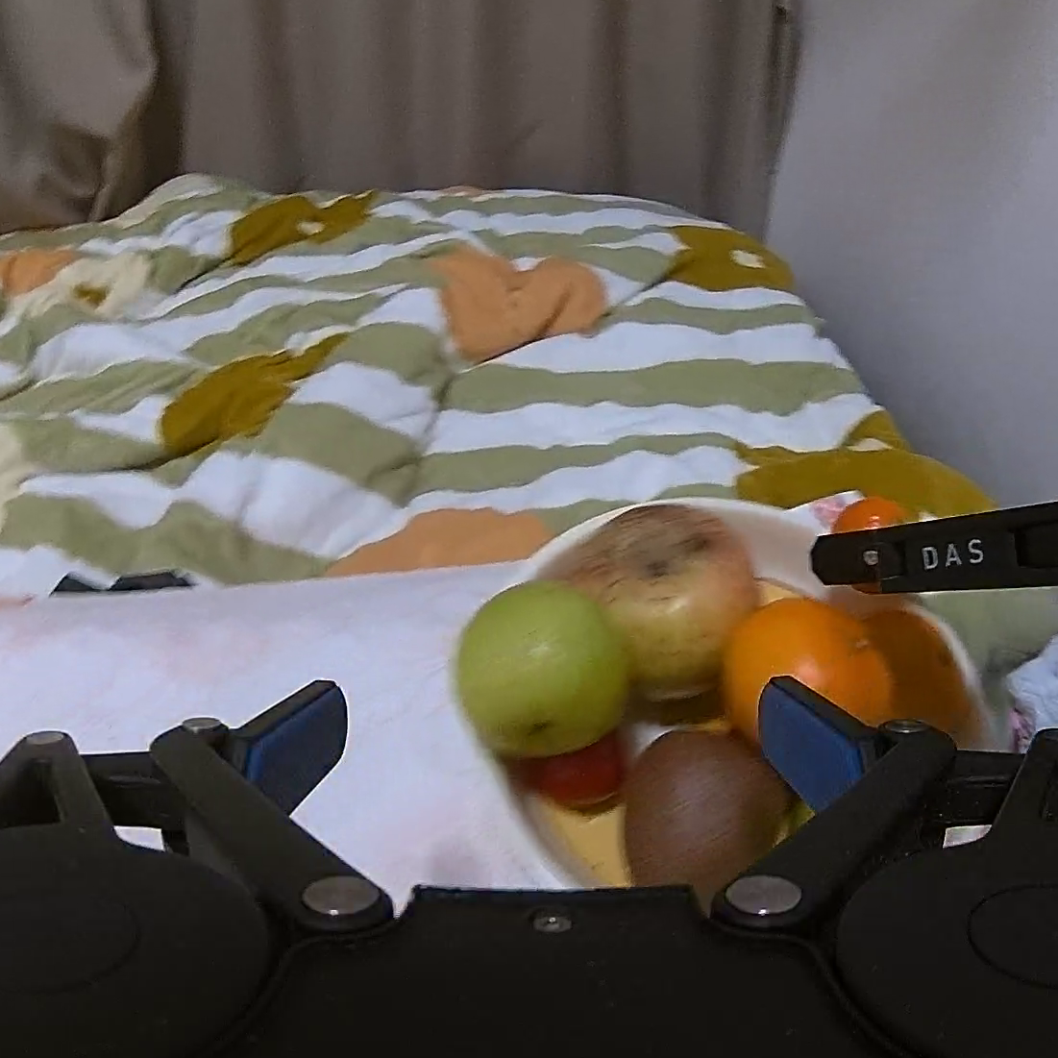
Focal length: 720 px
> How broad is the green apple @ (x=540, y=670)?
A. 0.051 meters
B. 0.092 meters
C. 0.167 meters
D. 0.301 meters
A
